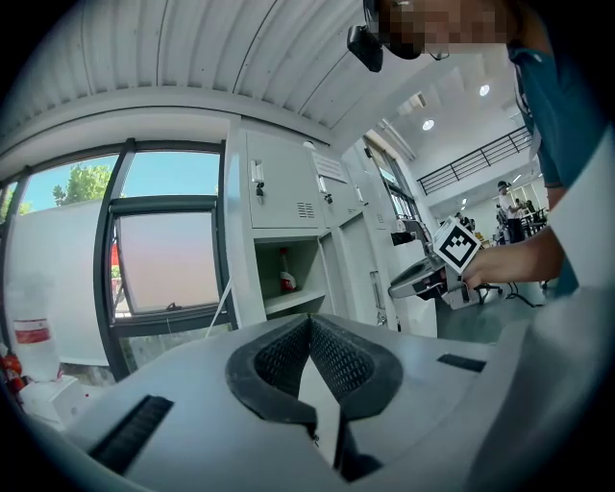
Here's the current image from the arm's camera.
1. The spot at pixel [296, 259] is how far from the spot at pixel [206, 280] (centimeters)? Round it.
Best guess: 76 centimeters.
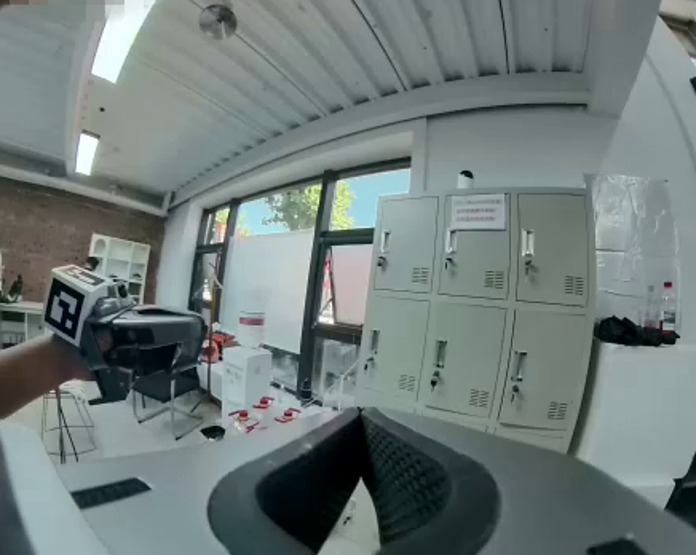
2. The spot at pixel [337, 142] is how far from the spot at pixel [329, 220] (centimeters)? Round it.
Best guess: 73 centimeters.
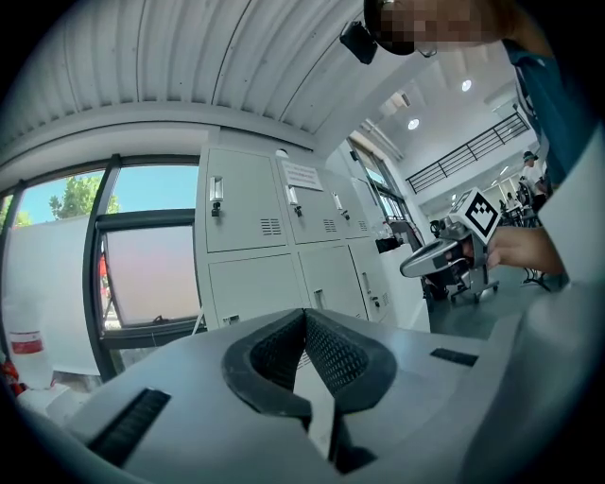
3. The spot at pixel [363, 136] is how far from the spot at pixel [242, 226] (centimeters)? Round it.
Best guess: 544 centimeters.
